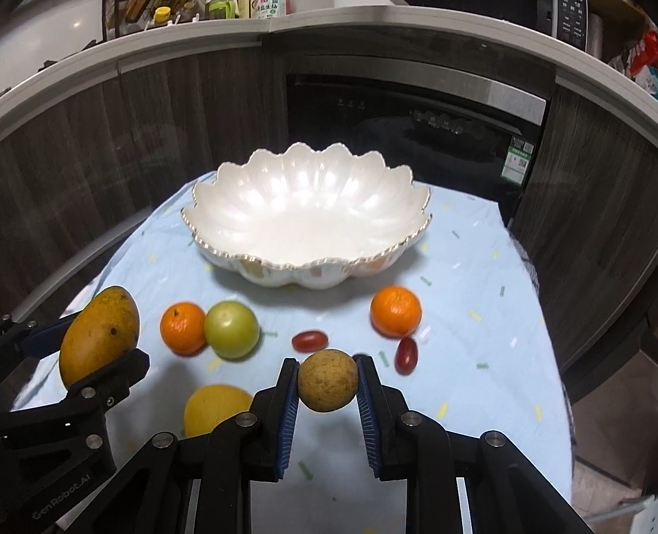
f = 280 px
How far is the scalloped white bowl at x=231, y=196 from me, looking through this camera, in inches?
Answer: Approximately 14.2 in
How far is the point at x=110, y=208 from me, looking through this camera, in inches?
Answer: Approximately 17.6 in
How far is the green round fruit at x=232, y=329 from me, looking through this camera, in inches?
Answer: Approximately 8.1 in
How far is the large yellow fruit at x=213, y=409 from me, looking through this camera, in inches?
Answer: Approximately 5.5 in
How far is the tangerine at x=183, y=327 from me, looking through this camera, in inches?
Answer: Approximately 8.2 in
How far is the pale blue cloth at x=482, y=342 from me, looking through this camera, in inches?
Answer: Approximately 9.0 in
